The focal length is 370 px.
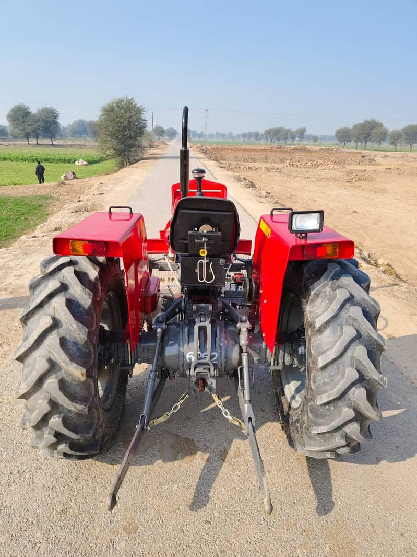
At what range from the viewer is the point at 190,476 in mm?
2418

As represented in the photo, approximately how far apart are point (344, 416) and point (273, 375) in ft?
3.58

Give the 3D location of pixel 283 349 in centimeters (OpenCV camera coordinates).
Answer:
(55, 53, 273)

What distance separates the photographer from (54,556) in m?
1.93

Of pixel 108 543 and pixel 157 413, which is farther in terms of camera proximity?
pixel 157 413

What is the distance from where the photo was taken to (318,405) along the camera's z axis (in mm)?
2088

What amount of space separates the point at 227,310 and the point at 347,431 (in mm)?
1333

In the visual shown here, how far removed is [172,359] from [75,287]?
87 cm

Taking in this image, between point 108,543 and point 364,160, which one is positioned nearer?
point 108,543

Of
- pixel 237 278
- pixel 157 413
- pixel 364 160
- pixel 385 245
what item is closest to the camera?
pixel 157 413

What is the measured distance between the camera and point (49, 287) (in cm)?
215

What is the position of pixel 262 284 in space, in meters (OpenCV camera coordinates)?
(0.42, 0.05, 2.86)

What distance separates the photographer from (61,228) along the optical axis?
9.43 m

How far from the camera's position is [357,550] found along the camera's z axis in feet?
6.56

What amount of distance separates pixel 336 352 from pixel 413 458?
129 cm

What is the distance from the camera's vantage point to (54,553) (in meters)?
1.94

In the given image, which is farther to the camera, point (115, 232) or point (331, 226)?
point (331, 226)

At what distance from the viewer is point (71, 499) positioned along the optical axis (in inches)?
88.1

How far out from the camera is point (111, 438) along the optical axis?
2.52 metres

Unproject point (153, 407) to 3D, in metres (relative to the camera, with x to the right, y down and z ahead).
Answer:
(-0.35, 0.84, 2.40)

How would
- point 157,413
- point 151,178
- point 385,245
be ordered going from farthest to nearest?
1. point 151,178
2. point 385,245
3. point 157,413

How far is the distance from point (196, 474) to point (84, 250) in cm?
162

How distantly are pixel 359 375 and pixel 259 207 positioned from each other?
10.7 meters
